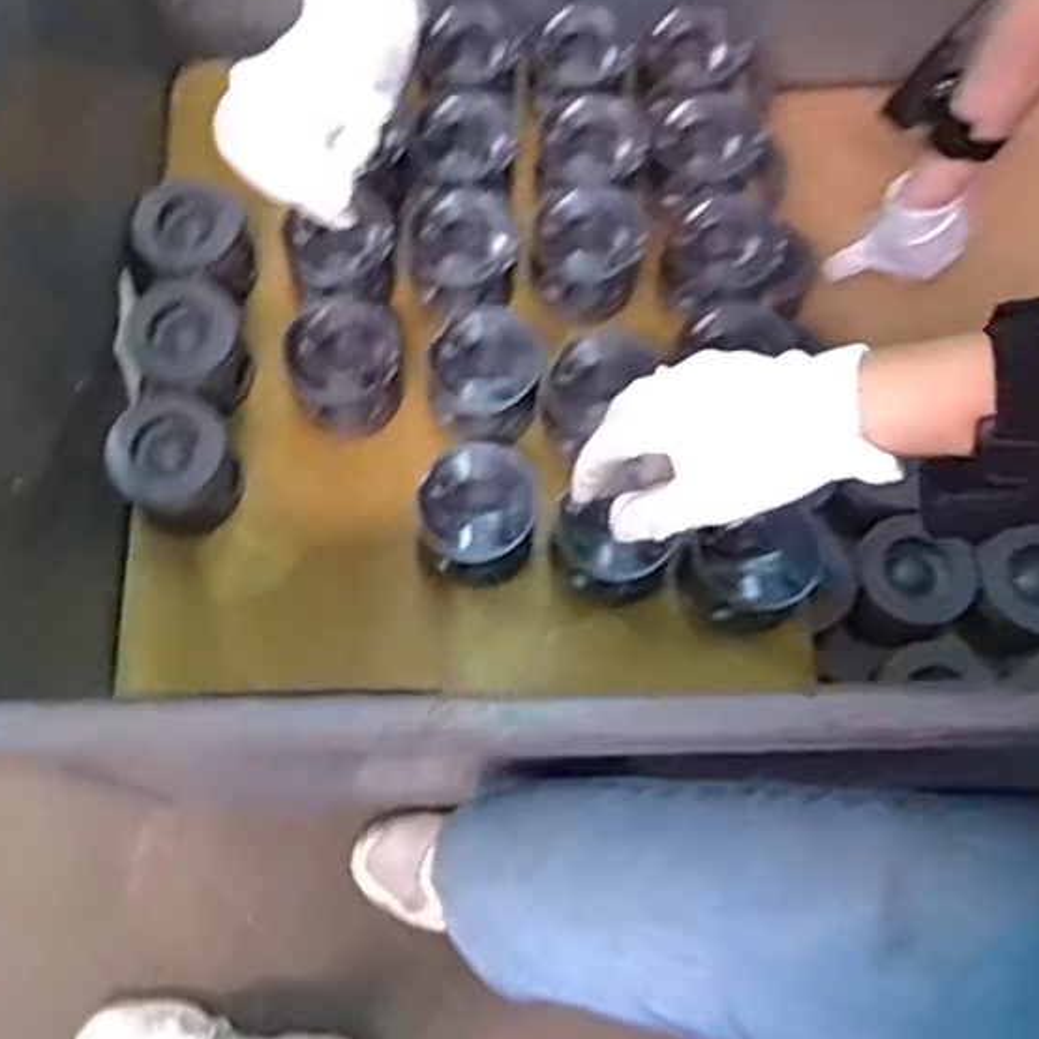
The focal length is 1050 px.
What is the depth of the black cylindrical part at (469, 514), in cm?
78.1
